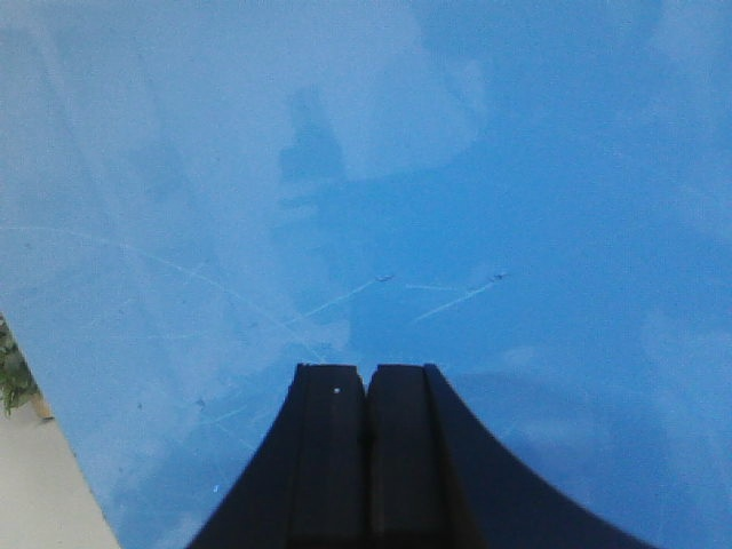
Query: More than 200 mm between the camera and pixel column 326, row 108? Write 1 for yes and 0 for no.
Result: 0
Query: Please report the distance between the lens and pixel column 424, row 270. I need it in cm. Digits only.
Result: 17
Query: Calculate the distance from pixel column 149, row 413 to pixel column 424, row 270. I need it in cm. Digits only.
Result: 11
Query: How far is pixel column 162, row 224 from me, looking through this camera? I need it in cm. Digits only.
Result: 18
